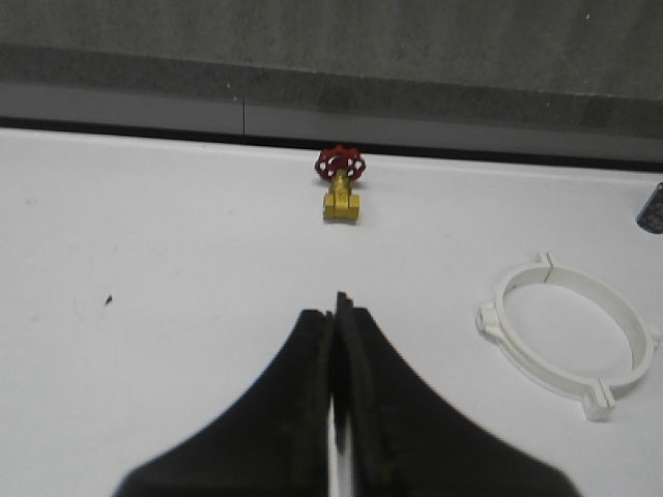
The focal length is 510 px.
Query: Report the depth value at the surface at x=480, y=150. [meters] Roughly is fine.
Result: 0.60 meters
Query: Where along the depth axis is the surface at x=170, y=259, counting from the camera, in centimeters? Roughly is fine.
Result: 44 centimeters
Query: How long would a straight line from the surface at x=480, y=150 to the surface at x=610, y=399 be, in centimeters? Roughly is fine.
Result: 32 centimeters
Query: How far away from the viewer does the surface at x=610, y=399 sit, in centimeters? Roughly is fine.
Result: 36 centimeters
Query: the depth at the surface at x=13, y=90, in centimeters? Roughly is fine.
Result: 54 centimeters
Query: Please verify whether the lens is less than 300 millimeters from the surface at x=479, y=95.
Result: Nope
